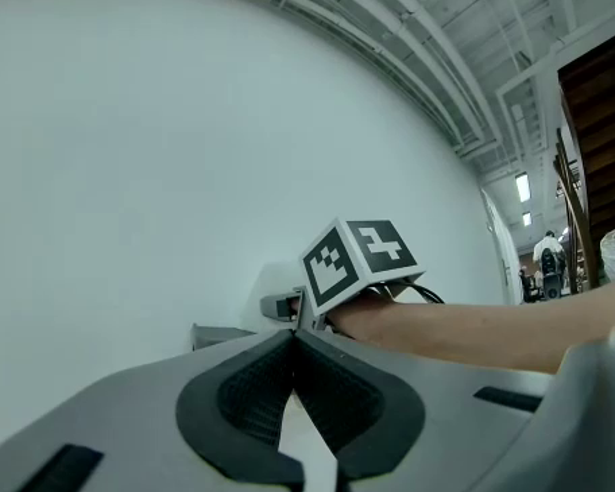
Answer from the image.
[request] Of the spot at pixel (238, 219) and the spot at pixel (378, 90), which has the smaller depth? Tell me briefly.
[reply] Closer: the spot at pixel (238, 219)
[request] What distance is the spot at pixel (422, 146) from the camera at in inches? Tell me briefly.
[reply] Close to 44.8 inches.
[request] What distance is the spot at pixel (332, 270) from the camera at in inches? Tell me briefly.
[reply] The depth is 6.6 inches.
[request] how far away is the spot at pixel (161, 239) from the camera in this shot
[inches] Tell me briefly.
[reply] Maybe 11.1 inches.
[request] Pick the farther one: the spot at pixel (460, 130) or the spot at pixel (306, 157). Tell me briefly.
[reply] The spot at pixel (460, 130).
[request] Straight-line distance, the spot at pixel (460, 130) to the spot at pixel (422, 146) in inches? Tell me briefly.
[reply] That's roughly 55.8 inches.
